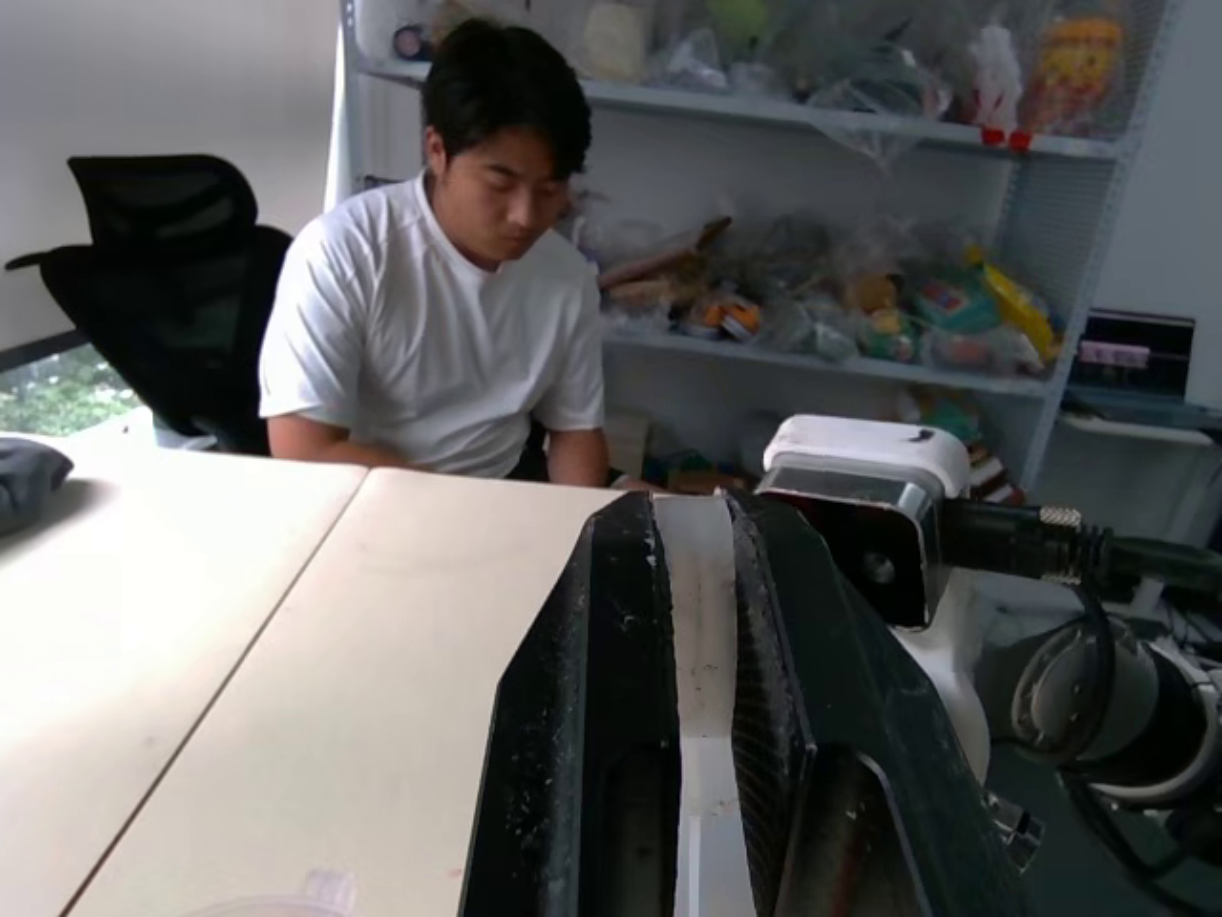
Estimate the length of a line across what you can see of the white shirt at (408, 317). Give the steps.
Actual span ≈ 46.4 cm
Opposite edges: (279, 277), (602, 379)
Span in the image = √((602 − 279)² + (379 − 277)²) = 339 px
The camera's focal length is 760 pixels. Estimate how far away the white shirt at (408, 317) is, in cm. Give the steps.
Depth = focal length × actual span ÷ span in the image = 760 × 46.4 ÷ 339 = 104.0 cm
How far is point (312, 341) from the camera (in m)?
0.903
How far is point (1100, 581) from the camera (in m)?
0.162
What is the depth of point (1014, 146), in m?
1.434
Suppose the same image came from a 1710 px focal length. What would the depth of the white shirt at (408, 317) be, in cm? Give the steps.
Depth = focal length × actual span ÷ span in the image = 1710 × 46.4 ÷ 339 = 234.1 cm
